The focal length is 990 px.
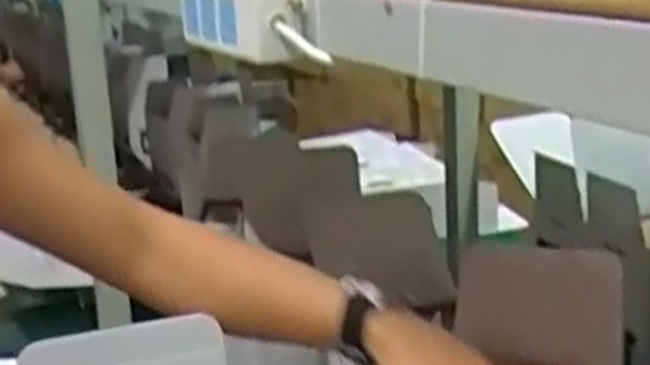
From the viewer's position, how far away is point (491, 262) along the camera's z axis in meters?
0.927

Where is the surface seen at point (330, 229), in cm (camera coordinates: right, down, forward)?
(0.6, 5.3, 110.2)

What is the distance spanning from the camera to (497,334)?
3.049ft

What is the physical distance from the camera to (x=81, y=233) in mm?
878

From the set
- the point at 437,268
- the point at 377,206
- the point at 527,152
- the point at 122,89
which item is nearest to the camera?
the point at 437,268

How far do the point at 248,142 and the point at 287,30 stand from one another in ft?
2.970

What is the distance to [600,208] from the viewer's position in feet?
4.053

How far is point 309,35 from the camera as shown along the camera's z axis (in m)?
0.613

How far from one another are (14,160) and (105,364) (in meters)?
0.193

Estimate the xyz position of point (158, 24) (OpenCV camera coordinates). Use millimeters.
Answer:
(-411, -391, 2418)

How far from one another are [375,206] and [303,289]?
1.244ft

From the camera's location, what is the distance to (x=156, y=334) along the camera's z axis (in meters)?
0.692

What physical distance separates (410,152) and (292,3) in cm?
144.5

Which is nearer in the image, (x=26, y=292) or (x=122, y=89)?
(x=26, y=292)

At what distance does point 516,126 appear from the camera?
4.483ft

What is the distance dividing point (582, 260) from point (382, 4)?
0.494 metres

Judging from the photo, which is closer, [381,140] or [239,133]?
[239,133]

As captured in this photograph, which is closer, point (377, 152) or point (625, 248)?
point (625, 248)

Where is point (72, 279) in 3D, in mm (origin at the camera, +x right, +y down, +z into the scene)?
(-392, 151, 1518)

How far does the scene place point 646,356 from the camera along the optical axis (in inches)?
47.03

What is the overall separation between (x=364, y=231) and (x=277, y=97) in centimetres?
186.1

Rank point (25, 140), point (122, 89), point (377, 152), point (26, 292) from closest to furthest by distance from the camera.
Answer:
point (25, 140), point (26, 292), point (377, 152), point (122, 89)

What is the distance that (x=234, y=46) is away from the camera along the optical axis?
0.639 meters
